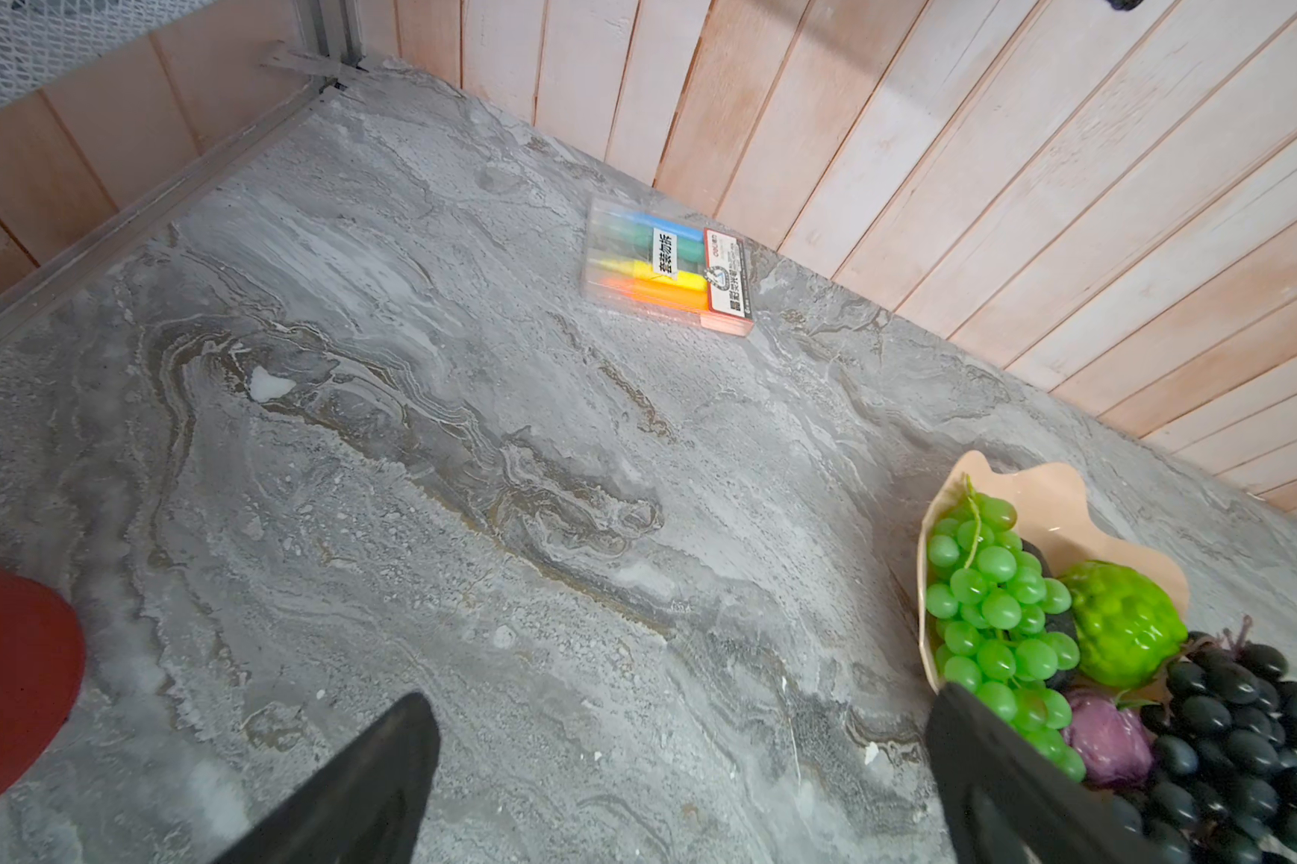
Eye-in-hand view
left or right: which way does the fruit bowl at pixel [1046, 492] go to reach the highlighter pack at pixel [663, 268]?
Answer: left
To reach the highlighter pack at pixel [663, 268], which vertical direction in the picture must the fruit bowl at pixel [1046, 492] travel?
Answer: up
